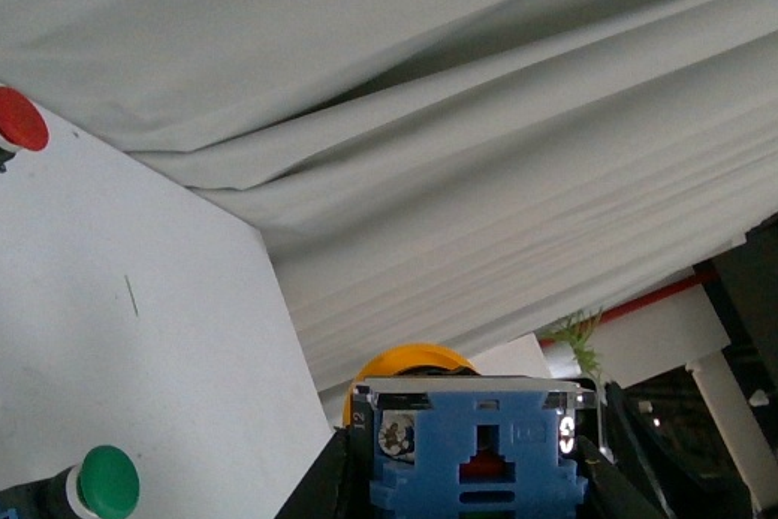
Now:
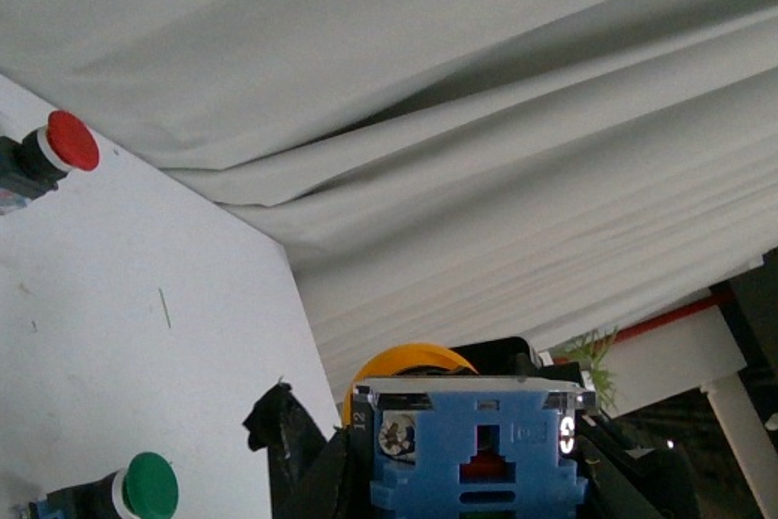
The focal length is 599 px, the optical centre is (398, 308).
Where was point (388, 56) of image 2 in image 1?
[357, 28]
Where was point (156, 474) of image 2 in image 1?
[114, 469]
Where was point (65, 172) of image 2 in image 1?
[11, 153]
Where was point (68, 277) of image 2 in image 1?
[22, 264]
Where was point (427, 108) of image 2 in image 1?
[401, 84]
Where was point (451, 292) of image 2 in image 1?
[433, 275]
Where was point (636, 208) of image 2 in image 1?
[618, 186]
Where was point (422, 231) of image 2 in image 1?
[402, 212]
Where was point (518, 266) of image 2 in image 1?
[501, 248]
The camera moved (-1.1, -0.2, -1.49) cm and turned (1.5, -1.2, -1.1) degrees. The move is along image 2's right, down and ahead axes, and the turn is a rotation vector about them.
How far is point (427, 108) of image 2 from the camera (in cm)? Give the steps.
Match in image 1: (401, 84)
Lens distortion: small
Without the rotation = (401, 84) rotated by (-1.5, 1.2, 1.1) degrees = (418, 102)
Parallax in x = 418 − 427 = -9 px, too small to triangulate
Estimated depth ≈ 63.8 cm
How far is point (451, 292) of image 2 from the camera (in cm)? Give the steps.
Match in image 1: (433, 275)
Lens distortion: small
Without the rotation = (433, 275) rotated by (-1.5, 1.2, 1.1) degrees = (446, 291)
Parallax in x = 446 − 451 = -5 px, too small to triangulate
Estimated depth ≈ 116.4 cm
